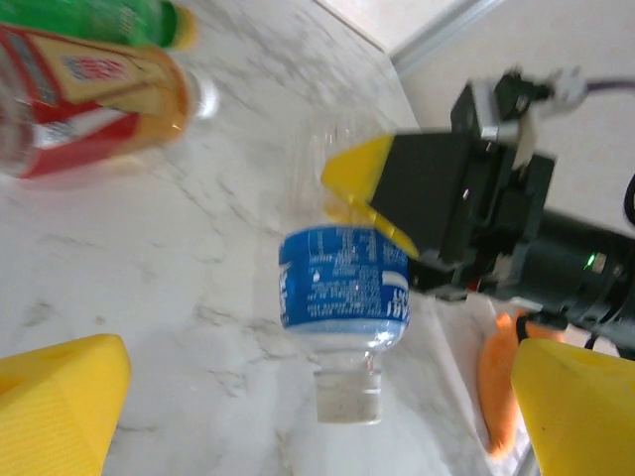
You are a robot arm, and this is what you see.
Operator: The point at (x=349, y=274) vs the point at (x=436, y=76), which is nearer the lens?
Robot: It looks like the point at (x=349, y=274) is nearer.
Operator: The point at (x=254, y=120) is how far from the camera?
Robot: Its depth is about 14.0 inches.
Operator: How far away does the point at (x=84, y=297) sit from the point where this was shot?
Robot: About 7.6 inches from the camera.
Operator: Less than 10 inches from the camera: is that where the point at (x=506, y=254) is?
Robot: Yes
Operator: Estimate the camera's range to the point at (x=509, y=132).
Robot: Estimated at 8.2 inches.
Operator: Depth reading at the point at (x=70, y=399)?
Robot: It's 3.0 inches away.
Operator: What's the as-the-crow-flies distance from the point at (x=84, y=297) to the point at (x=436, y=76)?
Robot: It comes to 30.2 inches.
